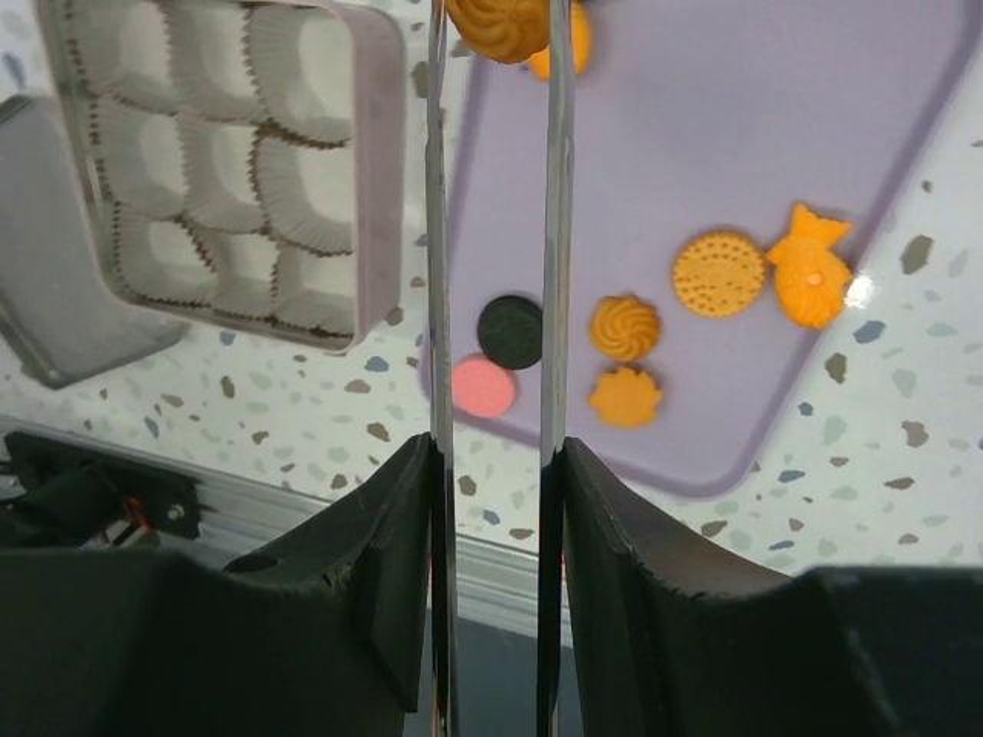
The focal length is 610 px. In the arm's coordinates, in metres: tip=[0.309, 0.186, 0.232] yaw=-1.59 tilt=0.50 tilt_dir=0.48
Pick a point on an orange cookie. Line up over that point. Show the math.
Orange cookie: pixel (722, 269)
Going straight down, the gripper lands at: (600, 246)
Offset right in the image ≈ 0.066 m
Offset up in the image ≈ -0.006 m
Image right, in the arm's axes = (cos(yaw), sin(yaw)) = (cos(-1.59), sin(-1.59)) = (-0.019, -1.000)
Image up, in the arm's axes = (-sin(yaw), cos(yaw)) = (1.000, -0.019)
Move = offset right · image right + offset up · image up = 0.066 · (-0.019, -1.000) + (-0.006) · (1.000, -0.019) = (-0.007, -0.066) m
New position = tip + move = (0.309, 0.186) + (-0.007, -0.066) = (0.302, 0.120) m
Length of the move = √((-0.007)² + (-0.066)²) = 0.066 m
Lined up to begin with (within 0.02 m)? 0.066 ≥ 0.02, so no
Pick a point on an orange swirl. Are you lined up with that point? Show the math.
Orange swirl: pixel (625, 326)
Going straight down, the gripper lands at: (600, 246)
Offset right in the image ≈ 0.018 m
Offset up in the image ≈ -0.043 m
Image right, in the arm's axes = (cos(yaw), sin(yaw)) = (cos(-1.59), sin(-1.59)) = (-0.019, -1.000)
Image up, in the arm's axes = (-sin(yaw), cos(yaw)) = (1.000, -0.019)
Move = offset right · image right + offset up · image up = 0.018 · (-0.019, -1.000) + (-0.043) · (1.000, -0.019) = (-0.043, -0.017) m
New position = tip + move = (0.309, 0.186) + (-0.043, -0.017) = (0.266, 0.169) m
Length of the move = √((-0.043)² + (-0.017)²) = 0.046 m
Lined up (within 0.02 m)? 0.046 ≥ 0.02, so no
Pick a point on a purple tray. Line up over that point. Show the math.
Purple tray: pixel (725, 114)
Going straight down, the gripper lands at: (600, 246)
Offset right in the image ≈ 0.058 m
Offset up in the image ≈ 0.071 m
Image right, in the arm's axes = (cos(yaw), sin(yaw)) = (cos(-1.59), sin(-1.59)) = (-0.019, -1.000)
Image up, in the arm's axes = (-sin(yaw), cos(yaw)) = (1.000, -0.019)
Move = offset right · image right + offset up · image up = 0.058 · (-0.019, -1.000) + 0.071 · (1.000, -0.019) = (0.070, -0.059) m
New position = tip + move = (0.309, 0.186) + (0.070, -0.059) = (0.379, 0.127) m
Length of the move = √(0.070² + (-0.059)²) = 0.092 m
Lined up to begin with (within 0.02 m)? 0.092 ≥ 0.02, so no
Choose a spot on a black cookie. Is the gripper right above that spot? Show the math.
Black cookie: pixel (510, 323)
Going straight down, the gripper lands at: (600, 246)
Offset right in the image ≈ -0.051 m
Offset up in the image ≈ -0.048 m
Image right, in the arm's axes = (cos(yaw), sin(yaw)) = (cos(-1.59), sin(-1.59)) = (-0.019, -1.000)
Image up, in the arm's axes = (-sin(yaw), cos(yaw)) = (1.000, -0.019)
Move = offset right · image right + offset up · image up = -0.051 · (-0.019, -1.000) + (-0.048) · (1.000, -0.019) = (-0.047, 0.052) m
New position = tip + move = (0.309, 0.186) + (-0.047, 0.052) = (0.262, 0.238) m
Length of the move = √((-0.047)² + 0.052²) = 0.070 m
Lined up (within 0.02 m)? 0.070 ≥ 0.02, so no
